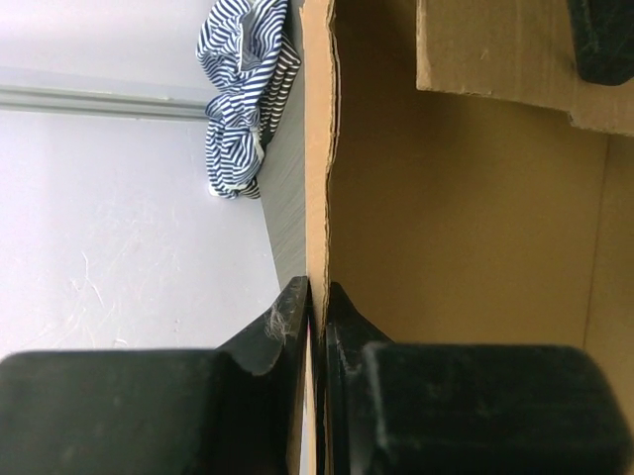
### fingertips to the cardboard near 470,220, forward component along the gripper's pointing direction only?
0.037 meters

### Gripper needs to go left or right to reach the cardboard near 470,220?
right

